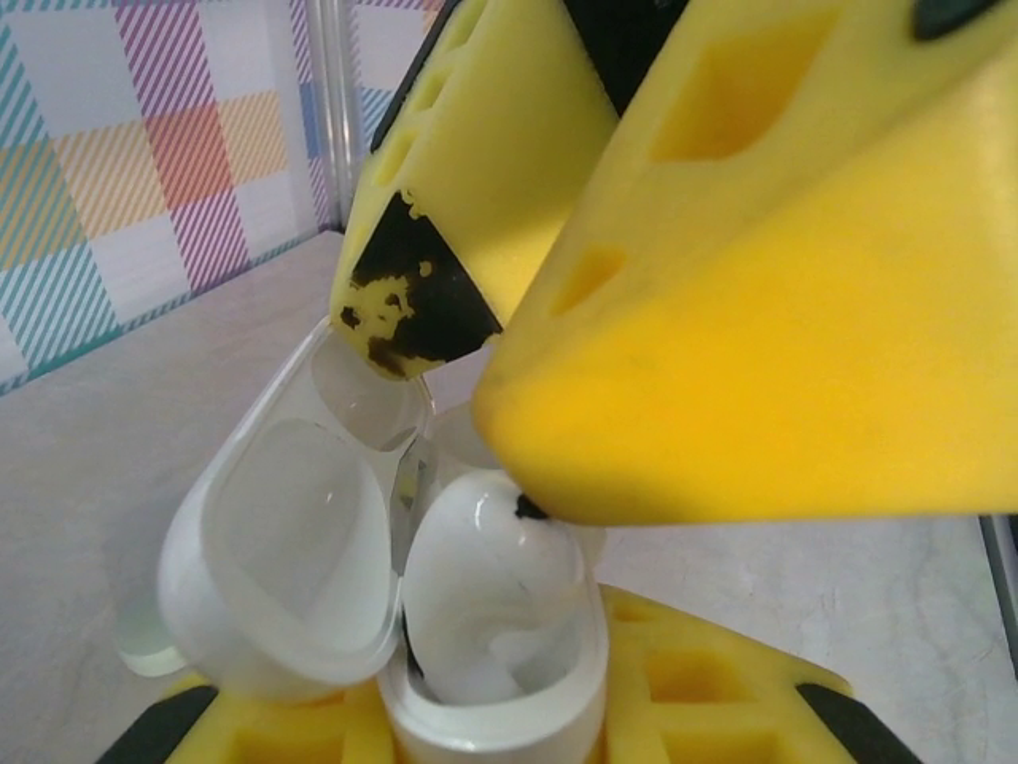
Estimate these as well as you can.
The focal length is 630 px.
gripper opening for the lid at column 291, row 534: 2.0 cm
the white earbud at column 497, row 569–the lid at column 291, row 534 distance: 1.8 cm
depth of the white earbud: 5.4 cm
